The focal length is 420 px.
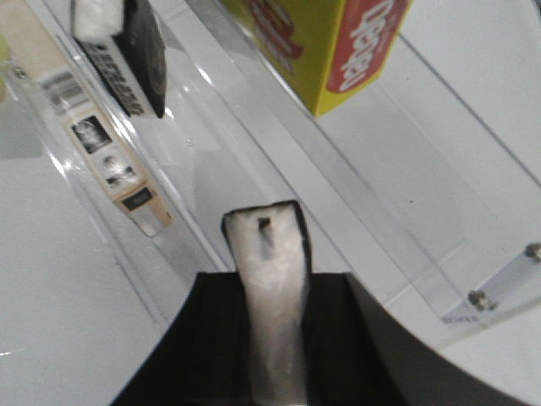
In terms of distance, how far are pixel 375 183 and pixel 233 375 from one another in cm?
28.2

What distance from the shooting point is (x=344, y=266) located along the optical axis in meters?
0.315

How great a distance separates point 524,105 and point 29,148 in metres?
0.419

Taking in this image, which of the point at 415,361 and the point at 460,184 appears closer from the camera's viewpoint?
the point at 415,361

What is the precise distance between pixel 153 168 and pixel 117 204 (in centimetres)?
10.0

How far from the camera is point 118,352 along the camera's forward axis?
0.940 ft

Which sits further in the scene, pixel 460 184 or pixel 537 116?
pixel 537 116

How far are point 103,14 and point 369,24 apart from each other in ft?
0.405

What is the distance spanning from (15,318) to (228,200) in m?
0.168

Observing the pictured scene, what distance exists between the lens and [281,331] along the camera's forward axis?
0.102 meters

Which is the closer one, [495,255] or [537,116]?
[495,255]

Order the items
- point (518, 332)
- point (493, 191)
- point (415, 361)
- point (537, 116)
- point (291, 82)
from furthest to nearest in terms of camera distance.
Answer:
point (537, 116), point (493, 191), point (518, 332), point (291, 82), point (415, 361)

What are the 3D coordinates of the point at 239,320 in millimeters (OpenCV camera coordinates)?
(-6, 29, 96)

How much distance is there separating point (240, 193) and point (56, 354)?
169 millimetres

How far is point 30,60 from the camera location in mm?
252

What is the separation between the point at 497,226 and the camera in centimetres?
33.3

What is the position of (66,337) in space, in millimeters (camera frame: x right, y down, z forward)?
(-138, 99, 288)

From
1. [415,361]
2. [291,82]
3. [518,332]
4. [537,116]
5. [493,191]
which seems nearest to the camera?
[415,361]

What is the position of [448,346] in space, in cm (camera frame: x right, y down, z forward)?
(12.9, 10.9, 29.9)

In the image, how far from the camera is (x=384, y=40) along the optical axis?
15.2 cm

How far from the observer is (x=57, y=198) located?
1.046 ft

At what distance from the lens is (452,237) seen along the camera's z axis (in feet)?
1.074

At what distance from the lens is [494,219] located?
0.335 metres
